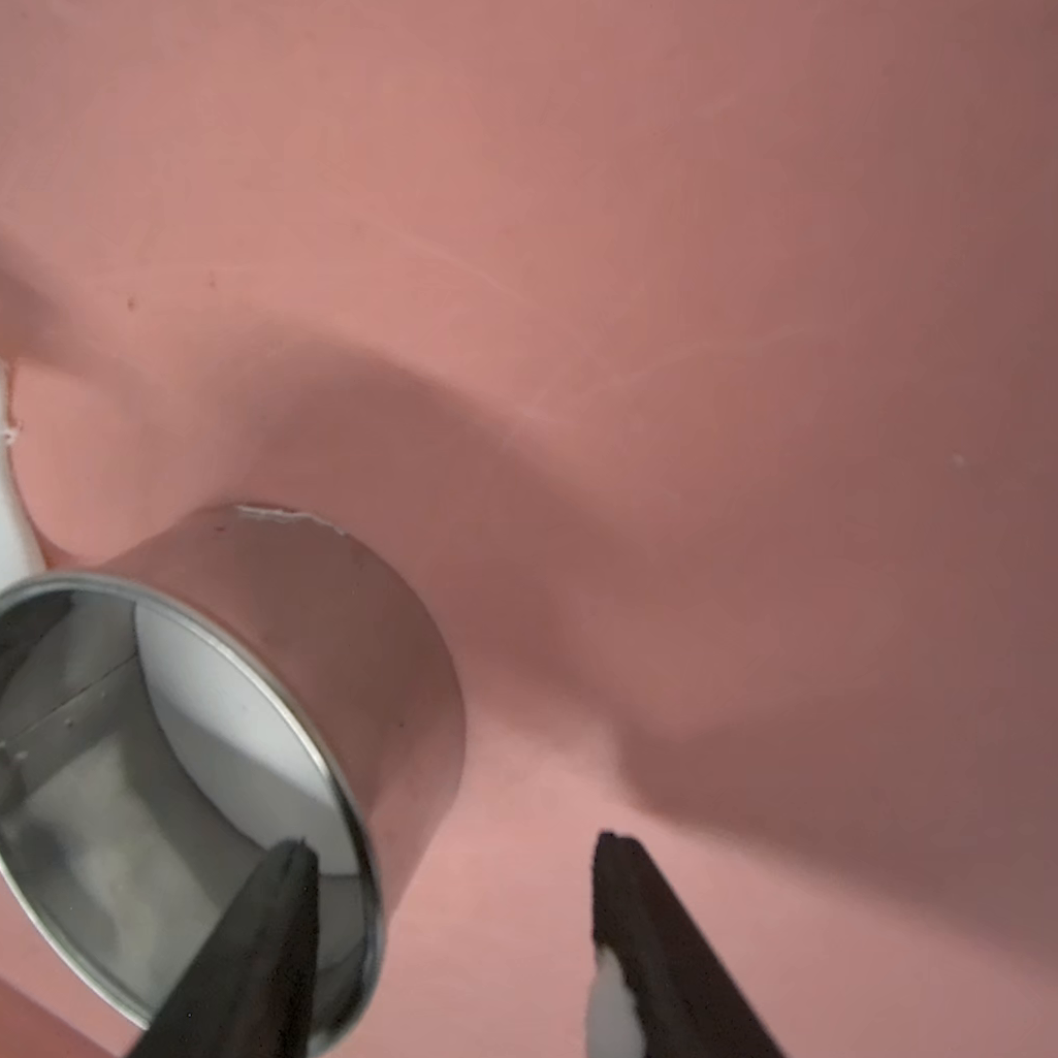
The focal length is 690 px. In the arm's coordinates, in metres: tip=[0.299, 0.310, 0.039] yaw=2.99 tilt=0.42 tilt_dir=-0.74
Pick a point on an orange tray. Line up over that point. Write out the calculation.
Orange tray: pixel (823, 267)
Where the gripper would land: (512, 783)
Offset right in the image ≈ 0.038 m
Offset up in the image ≈ 0.076 m
Image right, in the arm's axes = (cos(yaw), sin(yaw)) = (cos(2.99), sin(2.99)) = (-0.989, 0.151)
Image up, in the arm's axes = (-sin(yaw), cos(yaw)) = (-0.151, -0.989)
Move = offset right × image right + offset up × image up = 0.038 × (-0.989, 0.151) + 0.076 × (-0.151, -0.989) = (-0.049, -0.069) m
Target = tip + move = (0.299, 0.310) + (-0.049, -0.069) = (0.250, 0.241) m
Distance to move = √((-0.049)² + (-0.069)²) = 0.085 m
Lined up to begin with (within 0.02 m)? 0.085 ≥ 0.02, so no
